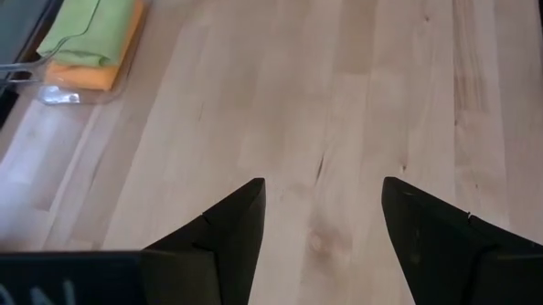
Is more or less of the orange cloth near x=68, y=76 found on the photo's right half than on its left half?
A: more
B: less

B

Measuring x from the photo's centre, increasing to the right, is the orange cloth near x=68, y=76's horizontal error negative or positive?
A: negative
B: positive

A

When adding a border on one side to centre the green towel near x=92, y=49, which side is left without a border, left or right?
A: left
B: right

B

